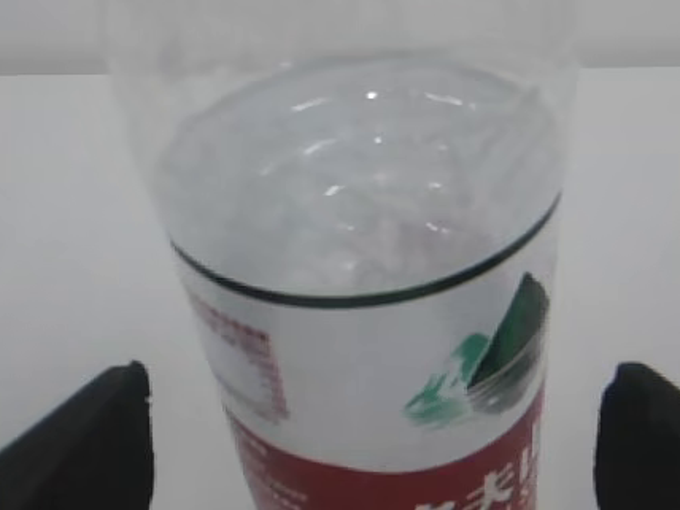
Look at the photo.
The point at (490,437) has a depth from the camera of 12.6 cm.
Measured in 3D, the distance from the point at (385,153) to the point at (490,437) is 22.7 cm.
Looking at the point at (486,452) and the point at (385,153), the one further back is the point at (385,153).
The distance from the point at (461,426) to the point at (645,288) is 16.7 cm.
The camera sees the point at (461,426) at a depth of 12.0 cm.
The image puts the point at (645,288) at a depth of 26.2 cm.
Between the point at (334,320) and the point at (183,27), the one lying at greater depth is the point at (183,27).
